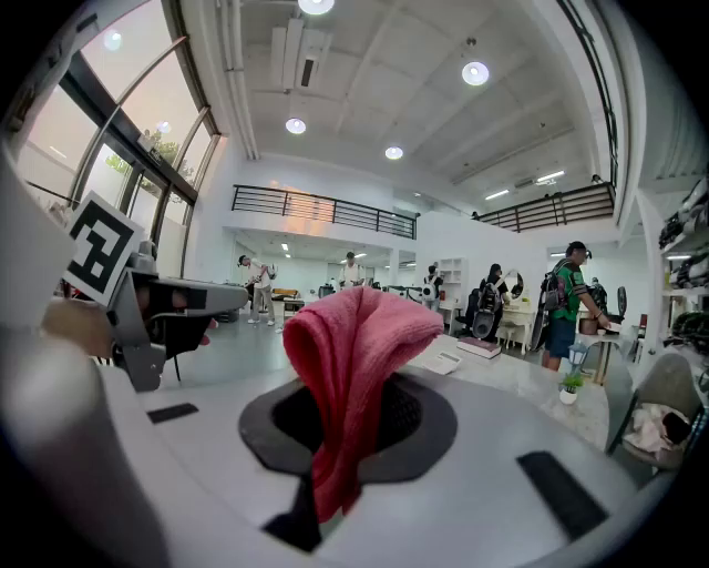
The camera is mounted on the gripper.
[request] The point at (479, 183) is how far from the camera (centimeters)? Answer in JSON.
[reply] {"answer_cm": 570.3}
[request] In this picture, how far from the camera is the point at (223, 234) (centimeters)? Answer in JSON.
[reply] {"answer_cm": 418.0}
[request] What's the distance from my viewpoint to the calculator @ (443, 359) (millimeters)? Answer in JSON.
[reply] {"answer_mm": 656}
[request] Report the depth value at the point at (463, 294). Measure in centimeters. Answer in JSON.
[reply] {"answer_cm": 375.3}
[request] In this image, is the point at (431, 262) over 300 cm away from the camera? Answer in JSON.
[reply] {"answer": true}
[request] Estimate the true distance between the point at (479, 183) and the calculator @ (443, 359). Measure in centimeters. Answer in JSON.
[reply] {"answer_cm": 843.8}
